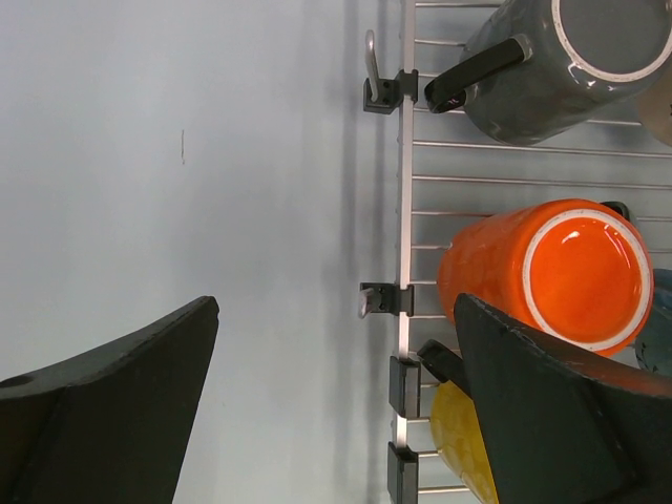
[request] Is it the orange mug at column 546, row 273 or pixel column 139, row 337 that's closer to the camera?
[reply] Pixel column 139, row 337.
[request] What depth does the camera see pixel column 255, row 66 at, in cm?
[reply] 30.4 cm.
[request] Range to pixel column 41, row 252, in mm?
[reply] 284 mm.
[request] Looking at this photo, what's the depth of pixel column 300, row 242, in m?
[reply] 0.307 m.
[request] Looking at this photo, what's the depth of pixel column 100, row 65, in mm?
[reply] 290 mm.
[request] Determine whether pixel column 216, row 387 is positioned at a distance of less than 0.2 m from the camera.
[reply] No.
